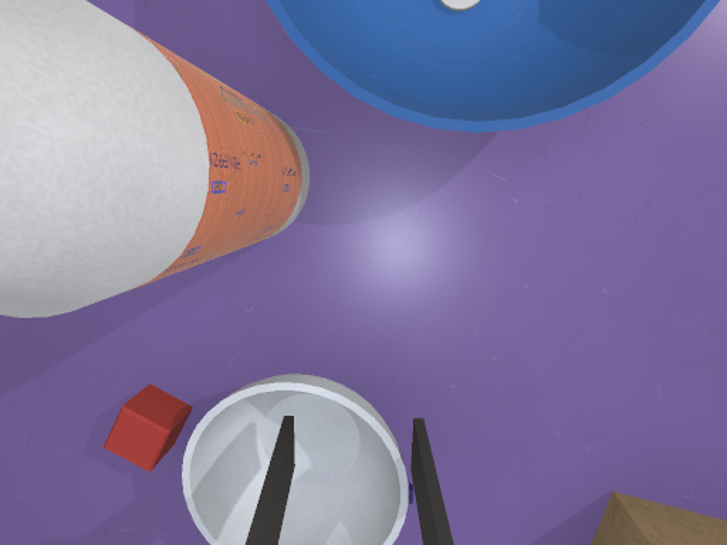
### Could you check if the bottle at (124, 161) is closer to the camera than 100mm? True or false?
true

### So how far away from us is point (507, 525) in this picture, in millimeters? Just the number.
197

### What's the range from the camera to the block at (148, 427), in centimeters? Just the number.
17.6

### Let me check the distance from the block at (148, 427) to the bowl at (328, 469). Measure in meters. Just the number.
0.080

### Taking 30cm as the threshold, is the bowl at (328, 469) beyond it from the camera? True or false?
false

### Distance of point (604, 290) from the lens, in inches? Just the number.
6.8

